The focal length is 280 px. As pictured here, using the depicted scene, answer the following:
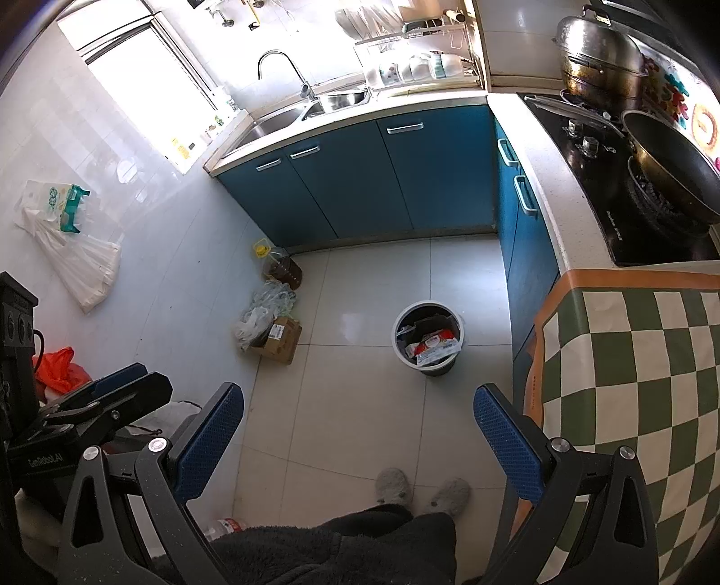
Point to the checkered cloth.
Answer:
(638,386)

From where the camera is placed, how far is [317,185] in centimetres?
114.1

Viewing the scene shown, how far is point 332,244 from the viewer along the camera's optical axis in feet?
5.075

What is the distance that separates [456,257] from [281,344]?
948 mm

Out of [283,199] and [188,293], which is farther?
[283,199]

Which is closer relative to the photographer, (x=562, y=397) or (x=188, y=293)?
(x=562, y=397)

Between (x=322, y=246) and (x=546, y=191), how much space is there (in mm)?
1311

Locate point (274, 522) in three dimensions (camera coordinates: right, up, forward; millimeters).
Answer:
(-402, -1031, 972)

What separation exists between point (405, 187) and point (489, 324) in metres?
0.680

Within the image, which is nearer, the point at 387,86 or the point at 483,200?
the point at 387,86

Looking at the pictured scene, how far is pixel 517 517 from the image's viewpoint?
0.346 meters

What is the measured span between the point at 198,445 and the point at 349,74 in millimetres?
1509

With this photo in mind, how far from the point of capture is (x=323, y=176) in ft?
3.560

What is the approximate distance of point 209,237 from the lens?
43.89 inches

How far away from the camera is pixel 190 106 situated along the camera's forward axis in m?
0.939

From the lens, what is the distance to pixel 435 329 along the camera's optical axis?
1.022 m

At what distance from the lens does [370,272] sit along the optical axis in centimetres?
143.2

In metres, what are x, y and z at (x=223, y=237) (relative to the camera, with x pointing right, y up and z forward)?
(-0.658, 0.327, 1.201)
